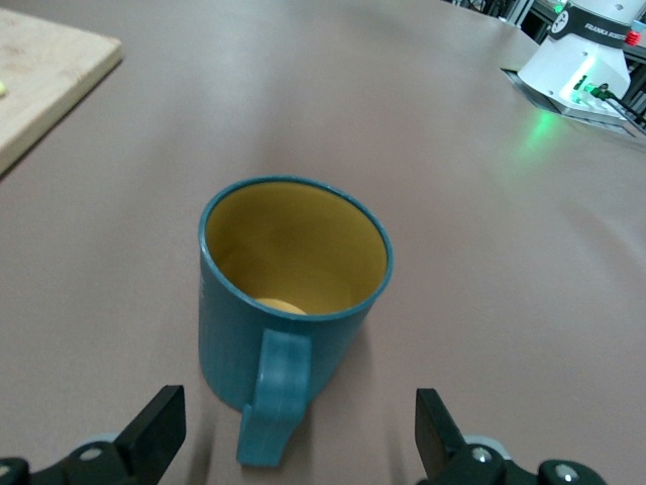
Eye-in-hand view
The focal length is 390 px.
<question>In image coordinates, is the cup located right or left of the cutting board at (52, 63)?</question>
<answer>right</answer>
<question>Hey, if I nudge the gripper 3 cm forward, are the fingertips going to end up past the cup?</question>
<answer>Nope.</answer>
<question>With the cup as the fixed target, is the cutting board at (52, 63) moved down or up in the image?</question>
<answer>down</answer>
